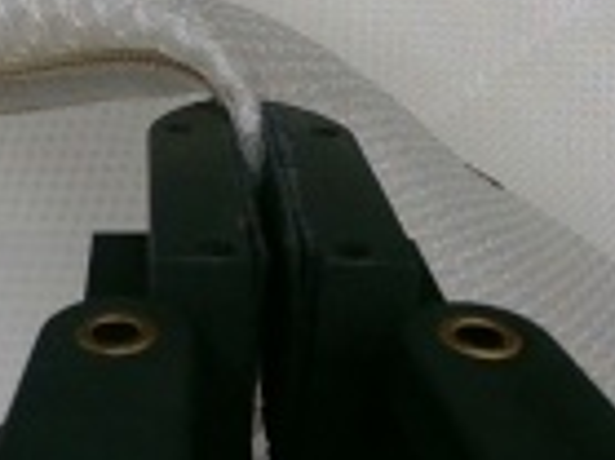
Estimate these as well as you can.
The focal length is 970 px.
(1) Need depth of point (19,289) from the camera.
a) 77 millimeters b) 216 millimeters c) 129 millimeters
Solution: b) 216 millimeters
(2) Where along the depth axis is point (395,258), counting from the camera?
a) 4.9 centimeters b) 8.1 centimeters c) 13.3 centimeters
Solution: b) 8.1 centimeters
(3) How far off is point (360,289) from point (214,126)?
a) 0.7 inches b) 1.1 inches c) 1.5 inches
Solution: c) 1.5 inches
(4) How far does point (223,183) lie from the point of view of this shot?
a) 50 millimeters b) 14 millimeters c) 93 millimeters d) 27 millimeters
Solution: c) 93 millimeters
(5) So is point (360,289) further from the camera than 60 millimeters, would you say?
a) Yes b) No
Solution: a) Yes
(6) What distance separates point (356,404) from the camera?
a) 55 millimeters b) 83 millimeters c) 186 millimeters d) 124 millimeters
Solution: b) 83 millimeters
